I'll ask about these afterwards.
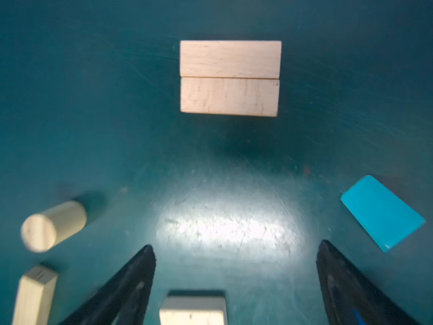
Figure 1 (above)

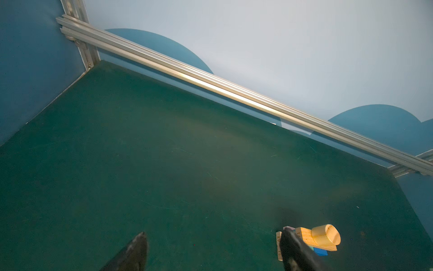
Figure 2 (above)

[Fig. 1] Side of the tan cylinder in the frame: left.
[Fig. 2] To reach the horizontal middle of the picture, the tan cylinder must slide left.
